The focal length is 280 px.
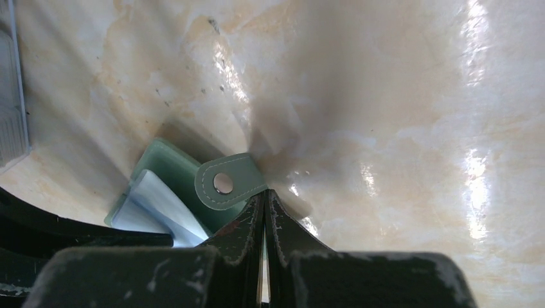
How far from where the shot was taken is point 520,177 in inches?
4.38

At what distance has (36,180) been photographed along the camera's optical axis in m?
0.249

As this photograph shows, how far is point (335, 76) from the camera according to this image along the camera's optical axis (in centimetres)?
10.7

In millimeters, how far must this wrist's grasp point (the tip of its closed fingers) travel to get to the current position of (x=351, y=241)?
66

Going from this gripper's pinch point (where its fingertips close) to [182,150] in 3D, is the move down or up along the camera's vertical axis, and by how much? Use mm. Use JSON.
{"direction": "up", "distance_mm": 24}

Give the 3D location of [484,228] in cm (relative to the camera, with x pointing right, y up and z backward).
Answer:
(10.3, -3.6, -13.4)

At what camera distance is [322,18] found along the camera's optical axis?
0.095m

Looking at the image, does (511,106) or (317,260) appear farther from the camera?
(511,106)

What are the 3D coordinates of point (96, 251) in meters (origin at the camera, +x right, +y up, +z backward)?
(-0.021, -0.012, -0.033)

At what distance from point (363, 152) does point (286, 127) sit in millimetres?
37

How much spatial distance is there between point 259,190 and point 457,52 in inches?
3.91

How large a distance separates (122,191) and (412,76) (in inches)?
8.28

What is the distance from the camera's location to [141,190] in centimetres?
19.1

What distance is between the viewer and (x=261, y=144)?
5.52 inches

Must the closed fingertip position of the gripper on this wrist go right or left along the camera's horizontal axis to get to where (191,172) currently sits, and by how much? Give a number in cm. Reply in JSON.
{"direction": "left", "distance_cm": 4.4}

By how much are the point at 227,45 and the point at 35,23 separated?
0.100m

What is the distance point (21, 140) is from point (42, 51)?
0.288 feet

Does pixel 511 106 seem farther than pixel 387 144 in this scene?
No

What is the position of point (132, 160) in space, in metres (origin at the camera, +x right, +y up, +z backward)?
(-0.093, -0.003, -0.183)

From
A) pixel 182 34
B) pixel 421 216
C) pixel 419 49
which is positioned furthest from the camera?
pixel 421 216

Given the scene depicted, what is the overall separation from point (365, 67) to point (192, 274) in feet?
0.309

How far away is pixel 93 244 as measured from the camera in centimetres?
18.0

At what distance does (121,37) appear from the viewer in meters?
0.124

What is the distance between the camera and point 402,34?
9.1cm

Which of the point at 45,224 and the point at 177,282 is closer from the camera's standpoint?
the point at 177,282

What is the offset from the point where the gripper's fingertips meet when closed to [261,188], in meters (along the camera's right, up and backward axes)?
(-0.002, 0.003, -0.001)

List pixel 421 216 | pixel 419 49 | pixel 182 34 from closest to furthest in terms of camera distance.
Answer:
pixel 419 49 < pixel 182 34 < pixel 421 216
